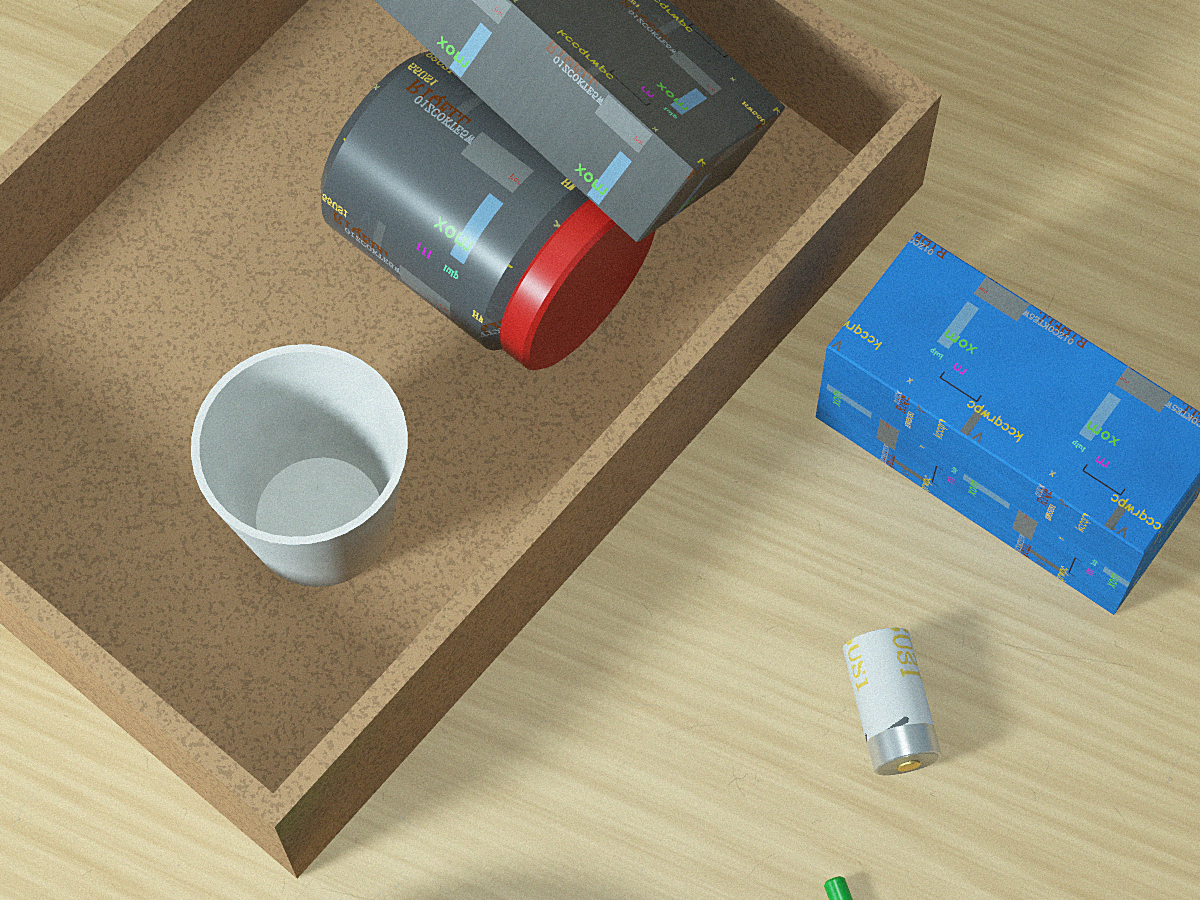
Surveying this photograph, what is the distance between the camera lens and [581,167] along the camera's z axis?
1.064 metres

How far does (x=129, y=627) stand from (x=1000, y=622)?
33.6cm

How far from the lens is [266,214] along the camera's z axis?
1.165 m

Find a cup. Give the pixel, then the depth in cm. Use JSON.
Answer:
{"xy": [303, 460], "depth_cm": 111.9}

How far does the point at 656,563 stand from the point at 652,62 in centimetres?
19.3

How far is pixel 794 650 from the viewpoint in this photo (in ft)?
3.594

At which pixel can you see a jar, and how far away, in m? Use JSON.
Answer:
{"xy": [475, 217], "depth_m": 1.072}

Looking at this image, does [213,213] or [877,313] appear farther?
[213,213]

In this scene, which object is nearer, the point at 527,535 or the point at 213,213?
the point at 527,535

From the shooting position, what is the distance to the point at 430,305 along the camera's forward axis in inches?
45.23

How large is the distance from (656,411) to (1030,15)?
0.274 m

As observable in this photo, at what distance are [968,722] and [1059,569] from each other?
70mm

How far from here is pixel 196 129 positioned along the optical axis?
3.872 ft

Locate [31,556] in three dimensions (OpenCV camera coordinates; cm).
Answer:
(-22.1, 4.1, 110.9)

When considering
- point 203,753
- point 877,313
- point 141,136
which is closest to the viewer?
point 203,753

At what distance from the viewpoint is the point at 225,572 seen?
1.106 m

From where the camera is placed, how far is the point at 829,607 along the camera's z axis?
1.102 metres

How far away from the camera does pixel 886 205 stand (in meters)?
1.143

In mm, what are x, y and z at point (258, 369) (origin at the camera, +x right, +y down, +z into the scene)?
(-127, -30, 1058)
